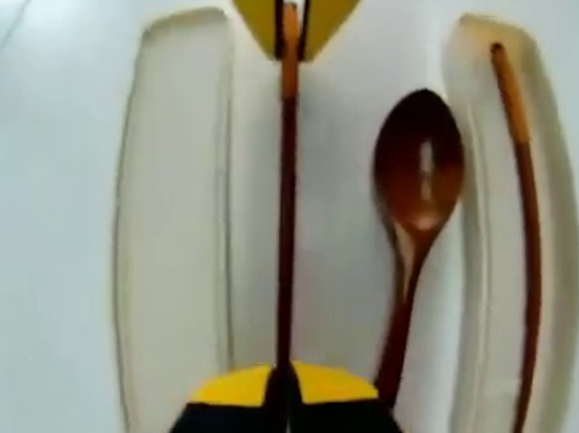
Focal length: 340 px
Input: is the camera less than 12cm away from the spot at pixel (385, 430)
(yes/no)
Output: Yes
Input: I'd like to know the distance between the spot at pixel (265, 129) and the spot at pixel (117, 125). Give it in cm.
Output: Approx. 7.9cm
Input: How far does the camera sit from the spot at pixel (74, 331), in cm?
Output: Approx. 13.5cm
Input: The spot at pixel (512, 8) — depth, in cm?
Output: Approx. 15.1cm
